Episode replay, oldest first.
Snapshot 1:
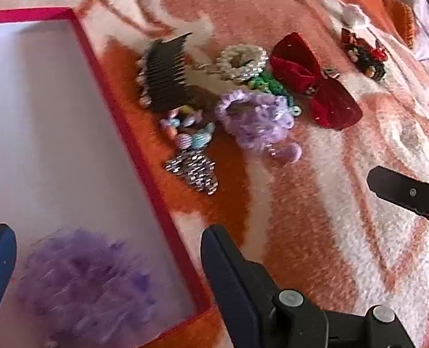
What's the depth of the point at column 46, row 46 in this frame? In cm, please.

It's about 26.7 centimetres away.

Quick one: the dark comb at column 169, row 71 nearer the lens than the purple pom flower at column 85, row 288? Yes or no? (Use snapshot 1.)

no

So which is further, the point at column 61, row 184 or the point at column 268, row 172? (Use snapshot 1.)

The farther one is the point at column 268, row 172.

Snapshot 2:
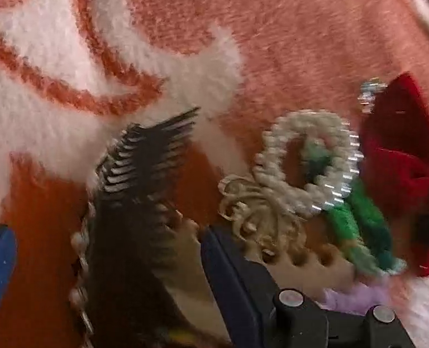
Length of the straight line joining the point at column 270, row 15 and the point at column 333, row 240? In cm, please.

They're about 15.3 centimetres apart.

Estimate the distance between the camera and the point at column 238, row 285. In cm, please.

It's roughly 9.1 centimetres from the lens.

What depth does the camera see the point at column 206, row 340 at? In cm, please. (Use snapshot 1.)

That's 21.2 centimetres.

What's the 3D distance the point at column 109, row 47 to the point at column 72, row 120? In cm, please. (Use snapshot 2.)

5.5 centimetres

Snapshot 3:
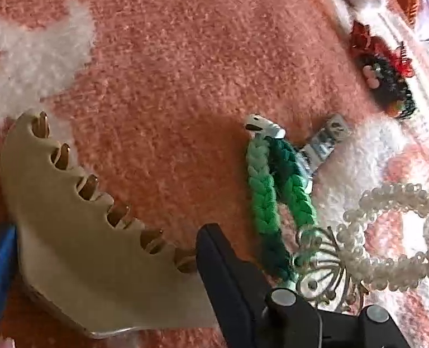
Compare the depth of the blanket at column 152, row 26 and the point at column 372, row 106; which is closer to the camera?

Pretty sure it's the blanket at column 152, row 26.

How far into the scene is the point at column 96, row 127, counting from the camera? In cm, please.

Approximately 15.6 centimetres.

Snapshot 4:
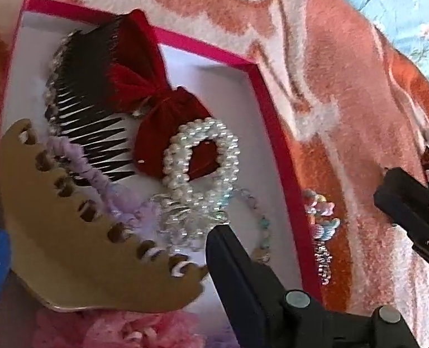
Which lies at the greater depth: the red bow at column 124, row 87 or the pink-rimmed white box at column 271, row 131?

Farther: the pink-rimmed white box

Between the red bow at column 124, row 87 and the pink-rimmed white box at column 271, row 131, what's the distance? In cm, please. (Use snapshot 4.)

The distance is about 13.2 centimetres.

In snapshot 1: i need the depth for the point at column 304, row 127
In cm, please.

It's roughly 36.0 centimetres from the lens.

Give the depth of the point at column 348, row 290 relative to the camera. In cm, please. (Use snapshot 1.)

Looks like 25.4 centimetres.

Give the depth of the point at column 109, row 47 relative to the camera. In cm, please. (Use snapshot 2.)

Maybe 18.8 centimetres.

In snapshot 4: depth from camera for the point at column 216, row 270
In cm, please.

Looks like 10.8 centimetres.

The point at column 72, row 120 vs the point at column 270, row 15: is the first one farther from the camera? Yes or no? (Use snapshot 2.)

no

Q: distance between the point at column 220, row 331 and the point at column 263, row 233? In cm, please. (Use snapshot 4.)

I'd say 8.3 centimetres.

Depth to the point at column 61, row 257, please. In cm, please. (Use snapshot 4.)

The point at column 61, row 257 sits about 12.6 centimetres away.

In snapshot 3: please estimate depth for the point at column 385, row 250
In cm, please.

Estimated at 21.9 centimetres.

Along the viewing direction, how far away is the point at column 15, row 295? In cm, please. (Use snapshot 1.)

Maybe 15.8 centimetres.

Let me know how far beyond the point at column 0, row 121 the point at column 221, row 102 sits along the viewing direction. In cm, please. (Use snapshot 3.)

5.8 centimetres, approximately.

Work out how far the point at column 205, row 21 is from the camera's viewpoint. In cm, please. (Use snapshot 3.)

Depth: 20.7 centimetres.

